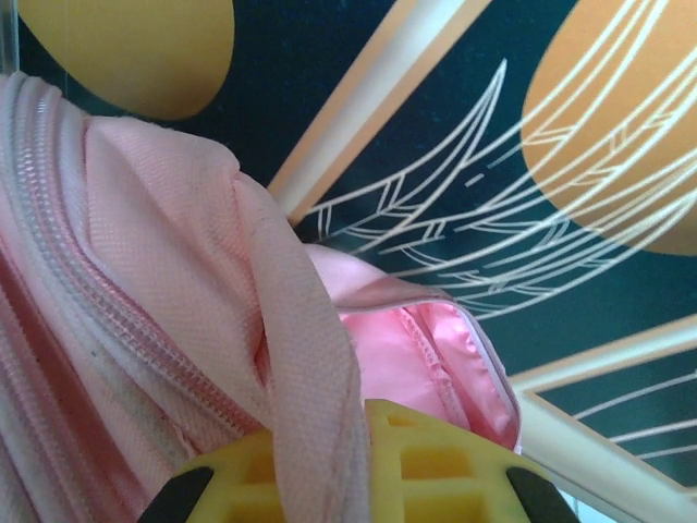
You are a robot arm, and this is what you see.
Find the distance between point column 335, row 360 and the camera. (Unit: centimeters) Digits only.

7.5

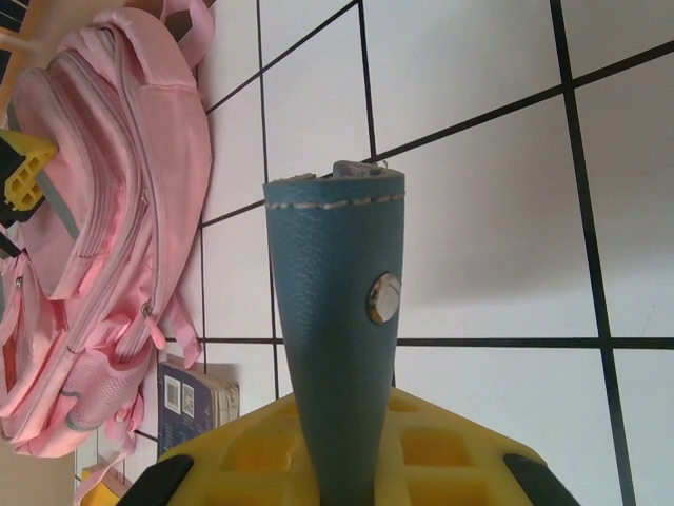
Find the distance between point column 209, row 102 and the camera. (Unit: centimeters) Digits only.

37.0

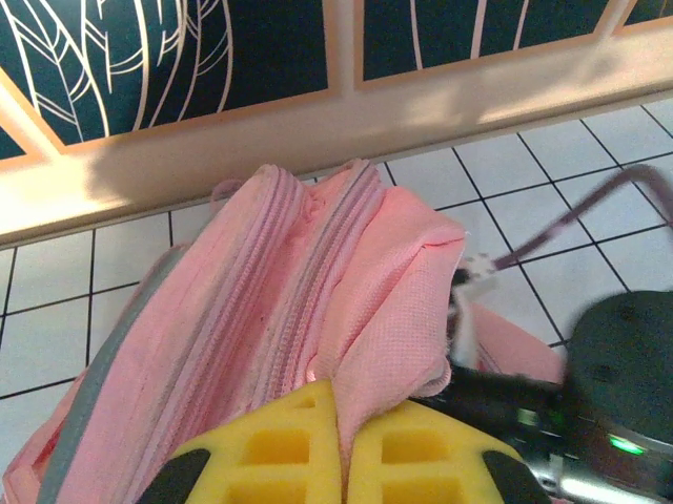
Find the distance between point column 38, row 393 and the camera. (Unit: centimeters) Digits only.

43.5

